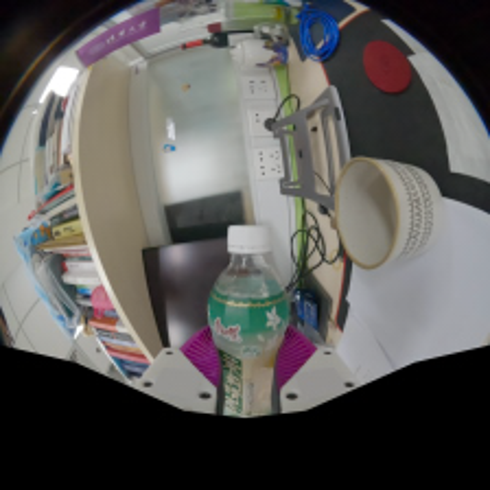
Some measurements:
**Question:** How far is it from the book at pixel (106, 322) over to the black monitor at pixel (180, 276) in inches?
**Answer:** 12.1 inches.

